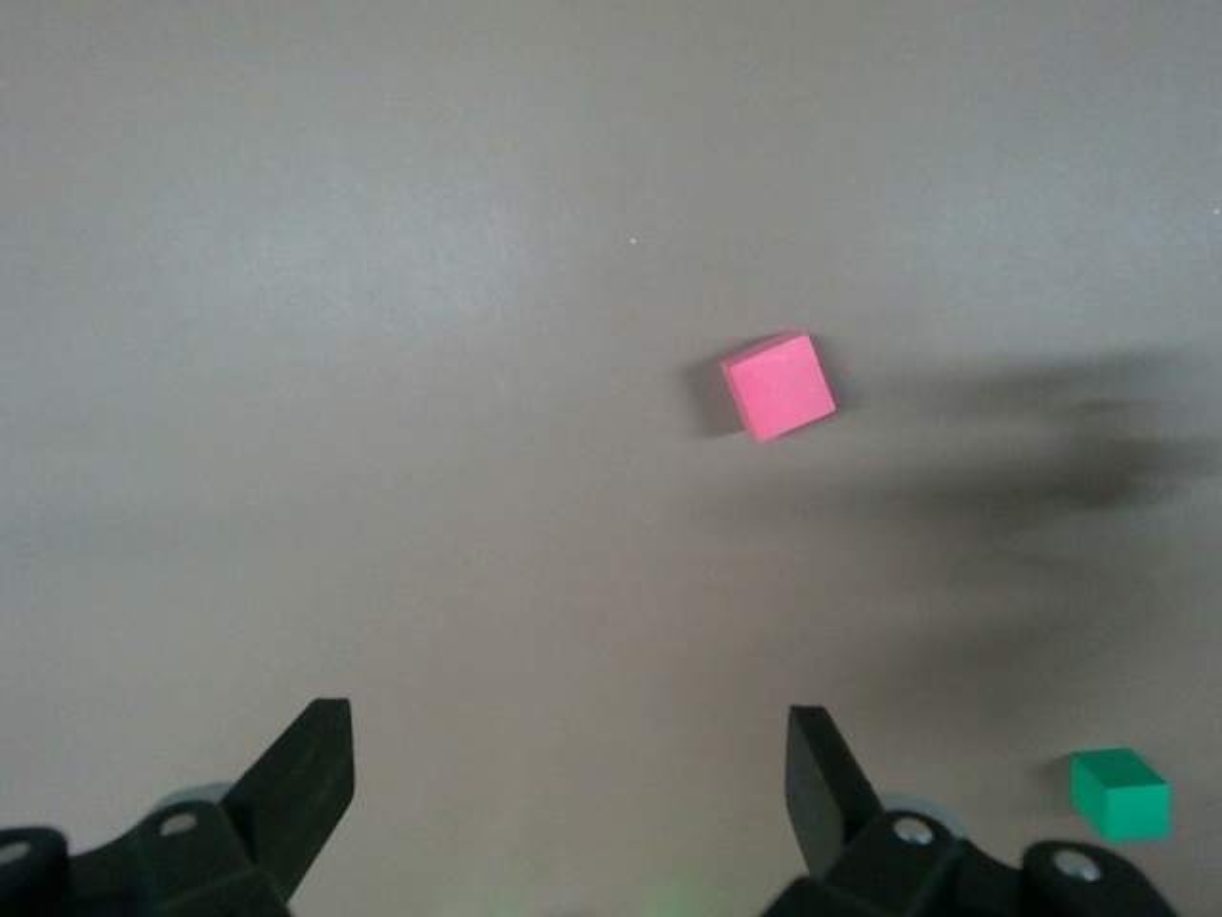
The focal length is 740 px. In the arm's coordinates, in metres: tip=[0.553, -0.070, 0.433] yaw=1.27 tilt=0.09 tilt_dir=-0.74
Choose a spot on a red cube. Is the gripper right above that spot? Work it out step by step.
Red cube: pixel (776, 386)
Spot straight below the gripper: (624, 453)
Error right in the image ≈ 0.110 m
Error up in the image ≈ 0.056 m
Image right, in the arm's axes = (cos(yaw), sin(yaw)) = (cos(1.27), sin(1.27)) = (0.296, 0.955)
Image up, in the arm's axes = (-sin(yaw), cos(yaw)) = (-0.955, 0.296)
Move = error right × image right + error up × image up = 0.110 × (0.296, 0.955) + 0.056 × (-0.955, 0.296) = (-0.021, 0.122) m
New position = tip + move = (0.553, -0.070) + (-0.021, 0.122) = (0.532, 0.052) m
Distance to move = √((-0.021)² + 0.122²) = 0.124 m
Lined up (within 0.02 m)? 0.124 ≥ 0.02, so no
